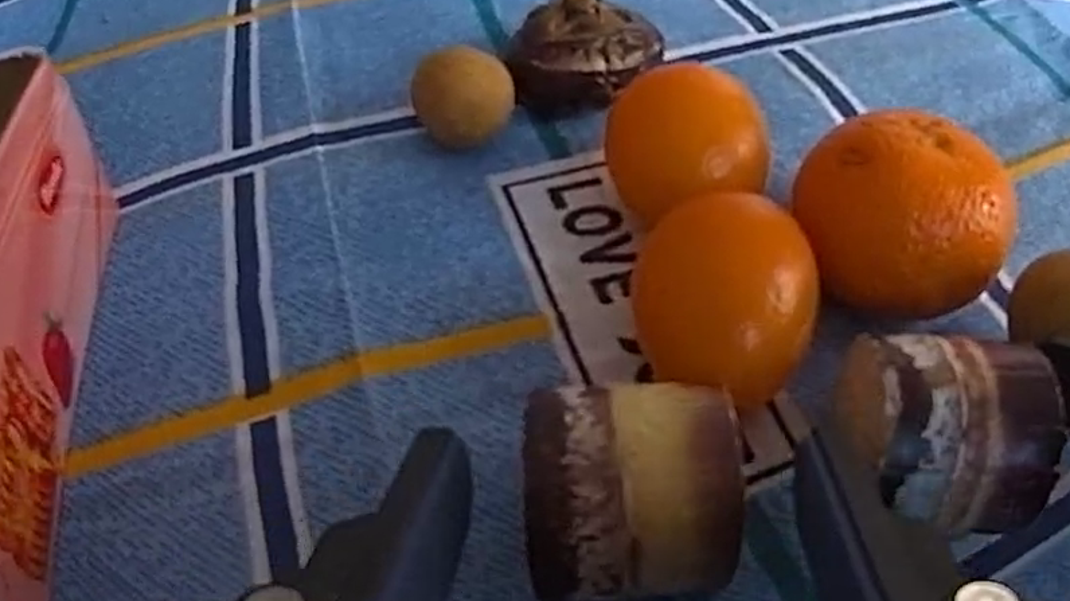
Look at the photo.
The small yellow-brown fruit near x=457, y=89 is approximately 25 millimeters in width.
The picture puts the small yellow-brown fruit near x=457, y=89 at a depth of 191 millimeters.
